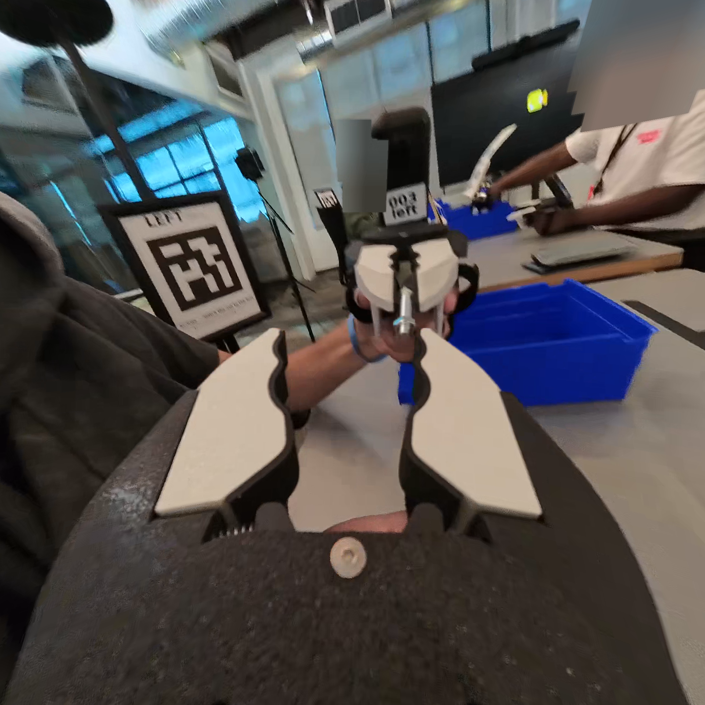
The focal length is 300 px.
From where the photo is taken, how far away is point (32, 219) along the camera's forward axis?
283 mm

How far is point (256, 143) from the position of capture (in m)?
4.554

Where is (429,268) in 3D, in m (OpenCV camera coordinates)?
(0.044, -0.048, 0.170)

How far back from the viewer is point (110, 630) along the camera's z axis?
42 mm

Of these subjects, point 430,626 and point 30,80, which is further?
point 30,80

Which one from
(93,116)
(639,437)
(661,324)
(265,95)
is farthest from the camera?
(265,95)

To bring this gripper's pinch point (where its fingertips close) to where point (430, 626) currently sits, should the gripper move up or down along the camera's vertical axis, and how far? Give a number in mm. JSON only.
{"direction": "down", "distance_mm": 48}

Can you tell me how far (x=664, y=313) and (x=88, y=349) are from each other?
84.9 cm

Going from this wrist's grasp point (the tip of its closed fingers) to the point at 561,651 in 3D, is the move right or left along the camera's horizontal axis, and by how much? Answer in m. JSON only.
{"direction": "right", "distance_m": 0.029}

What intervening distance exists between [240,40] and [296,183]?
5.675ft

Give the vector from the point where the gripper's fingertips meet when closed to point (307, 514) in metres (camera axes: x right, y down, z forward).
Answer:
(-0.052, 0.200, 0.202)

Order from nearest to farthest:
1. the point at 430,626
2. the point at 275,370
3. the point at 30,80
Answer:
the point at 430,626 < the point at 275,370 < the point at 30,80

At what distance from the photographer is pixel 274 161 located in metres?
4.593

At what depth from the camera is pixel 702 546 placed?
9.22 inches

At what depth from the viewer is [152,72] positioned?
271.7 cm

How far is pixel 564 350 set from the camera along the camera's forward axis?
347mm

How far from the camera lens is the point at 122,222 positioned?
0.555m

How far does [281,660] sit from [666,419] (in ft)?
1.565

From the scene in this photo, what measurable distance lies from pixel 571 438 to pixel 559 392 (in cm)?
6.2

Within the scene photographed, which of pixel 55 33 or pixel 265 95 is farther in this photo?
pixel 265 95

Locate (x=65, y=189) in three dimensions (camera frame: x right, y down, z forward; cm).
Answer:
(-341.0, -193.3, 351.1)

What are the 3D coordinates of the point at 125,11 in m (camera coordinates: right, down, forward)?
(-1.921, -2.880, 2.501)

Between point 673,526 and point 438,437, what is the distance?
329 millimetres

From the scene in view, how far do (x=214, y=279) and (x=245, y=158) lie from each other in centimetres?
349.8

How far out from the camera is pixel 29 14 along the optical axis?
107.3 centimetres

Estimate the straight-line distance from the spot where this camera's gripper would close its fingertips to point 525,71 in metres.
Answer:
4.312

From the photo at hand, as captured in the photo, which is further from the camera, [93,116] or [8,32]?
[93,116]
